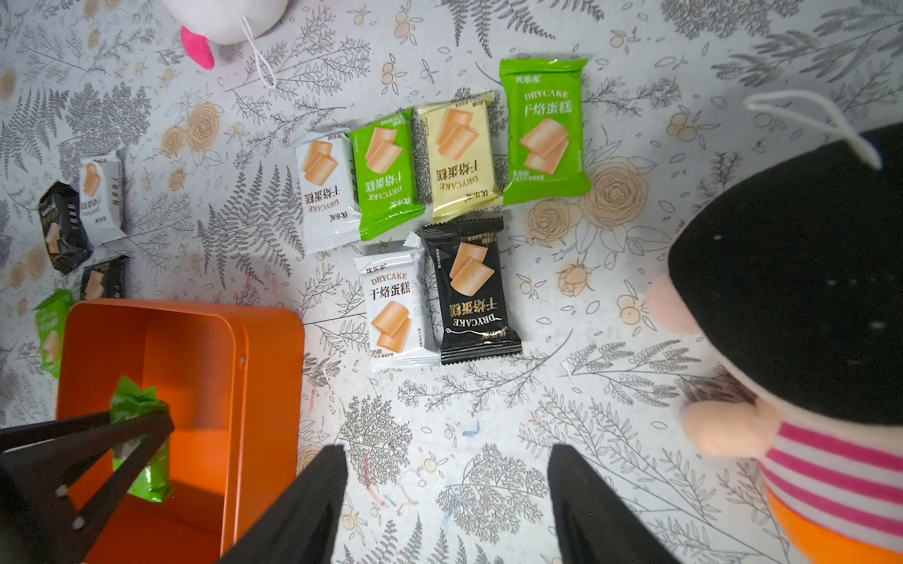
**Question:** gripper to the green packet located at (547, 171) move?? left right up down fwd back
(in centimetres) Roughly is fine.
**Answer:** right 6 cm, up 6 cm and forward 14 cm

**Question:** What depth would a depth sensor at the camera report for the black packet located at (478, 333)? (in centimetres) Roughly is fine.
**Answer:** 20 cm

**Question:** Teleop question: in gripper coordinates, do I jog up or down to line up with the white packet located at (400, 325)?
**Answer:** down

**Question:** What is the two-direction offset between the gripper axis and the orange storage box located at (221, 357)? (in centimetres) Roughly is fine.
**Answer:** left 20 cm and down 9 cm

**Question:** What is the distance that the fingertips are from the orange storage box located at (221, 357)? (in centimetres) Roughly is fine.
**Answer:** 27 cm

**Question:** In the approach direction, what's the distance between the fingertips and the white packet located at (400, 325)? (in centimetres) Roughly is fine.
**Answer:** 12 cm

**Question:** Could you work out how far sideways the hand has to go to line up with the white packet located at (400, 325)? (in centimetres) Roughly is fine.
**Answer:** left 3 cm

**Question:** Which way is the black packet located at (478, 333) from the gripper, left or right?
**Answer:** right

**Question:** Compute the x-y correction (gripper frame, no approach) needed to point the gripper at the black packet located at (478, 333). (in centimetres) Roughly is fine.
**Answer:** right 2 cm and down 3 cm

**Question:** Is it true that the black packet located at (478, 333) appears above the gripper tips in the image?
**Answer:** yes

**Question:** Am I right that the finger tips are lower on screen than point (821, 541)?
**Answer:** no

